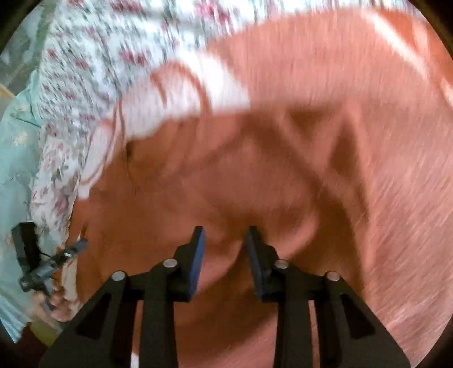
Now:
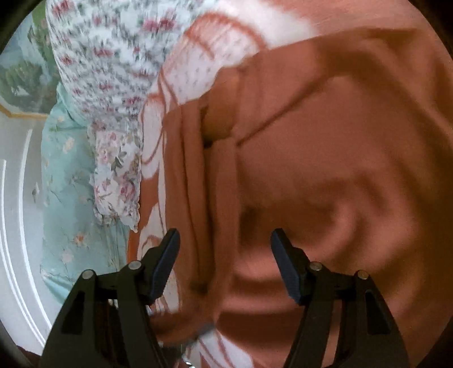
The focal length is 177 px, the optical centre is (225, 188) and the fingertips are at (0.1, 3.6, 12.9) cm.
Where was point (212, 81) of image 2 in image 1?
[158, 127]
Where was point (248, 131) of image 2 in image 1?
[168, 175]
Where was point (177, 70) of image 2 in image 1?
[133, 106]
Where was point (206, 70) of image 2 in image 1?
[157, 114]
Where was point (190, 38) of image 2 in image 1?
[153, 81]
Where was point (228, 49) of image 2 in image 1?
[179, 100]
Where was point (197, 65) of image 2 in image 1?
[151, 107]
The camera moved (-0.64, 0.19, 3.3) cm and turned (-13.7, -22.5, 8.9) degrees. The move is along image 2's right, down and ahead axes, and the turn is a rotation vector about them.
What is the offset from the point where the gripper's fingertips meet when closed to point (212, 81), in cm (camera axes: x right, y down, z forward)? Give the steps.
Match in image 1: (158, 127)
Lens distortion: too large to triangulate
Depth by eye ≈ 18.9 cm
Right of the camera ≈ -1.6 cm
Down from the camera ≈ -13.2 cm
Offset = (right, down, depth) - fingertips = (-1.6, -13.2, 18.9) - (0.1, 3.6, 12.9) = (-1.7, -16.8, 6.0) cm
Between the fingers? no
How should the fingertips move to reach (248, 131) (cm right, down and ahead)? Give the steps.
Match in image 1: (168, 175)
Lens distortion: too large to triangulate
Depth by eye ≈ 14.3 cm
Right of the camera ≈ 2.0 cm
Down from the camera ≈ -4.8 cm
Offset = (right, down, depth) - fingertips = (2.0, -4.8, 14.3) - (0.1, 3.6, 12.9) = (1.9, -8.4, 1.4) cm
Between the fingers? no
